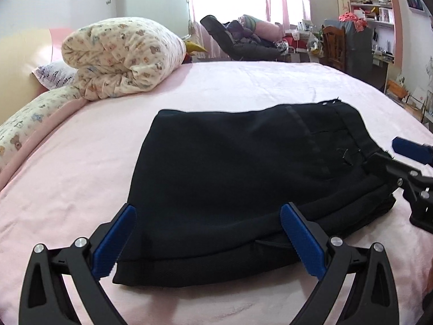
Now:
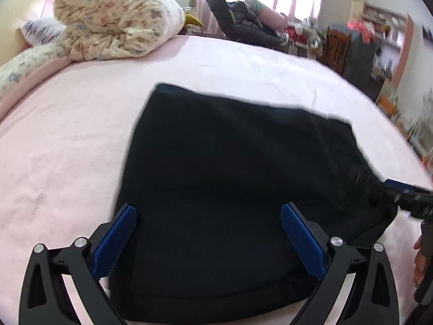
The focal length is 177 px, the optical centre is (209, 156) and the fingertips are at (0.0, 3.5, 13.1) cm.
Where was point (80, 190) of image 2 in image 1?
[104, 199]
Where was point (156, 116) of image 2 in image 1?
[157, 135]
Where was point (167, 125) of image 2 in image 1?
[165, 141]
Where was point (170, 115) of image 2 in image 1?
[167, 133]
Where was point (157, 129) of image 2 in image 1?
[157, 145]
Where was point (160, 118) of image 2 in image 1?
[159, 136]
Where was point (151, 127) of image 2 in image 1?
[153, 144]
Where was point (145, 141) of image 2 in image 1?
[149, 155]
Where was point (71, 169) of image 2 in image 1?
[96, 185]
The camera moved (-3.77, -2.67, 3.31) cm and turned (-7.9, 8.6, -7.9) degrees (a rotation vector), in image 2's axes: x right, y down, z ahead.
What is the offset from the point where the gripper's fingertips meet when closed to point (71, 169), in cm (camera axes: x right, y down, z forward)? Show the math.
Same point in image 1: (96, 185)
Lens distortion: large, but it has little effect on this depth
With the camera's turn undone = (96, 185) rotated by (7.9, -8.6, 7.9) degrees = (54, 143)
Shift in y = 143 - 169 = -26 px
Pixels from centre = 143 - 156 = -13 px
Depth = (focal length * move down - pixels from centre * move ahead) / shift = (177 * (-2.67) - (-13) * 3.31) / (-26) = (-472.59 - (-43.03)) / (-26) = -429.56 / (-26) = 16.5 cm
Right of the camera: about -16.7 cm
Down from the camera: about 1.6 cm
From the fingertips = (right, down, depth) - fingertips = (-16.7, 1.6, 16.5) - (0.0, 3.5, 13.1) = (-16.7, -1.9, 3.4) cm
If I closed now, would that point be between the fingertips? no
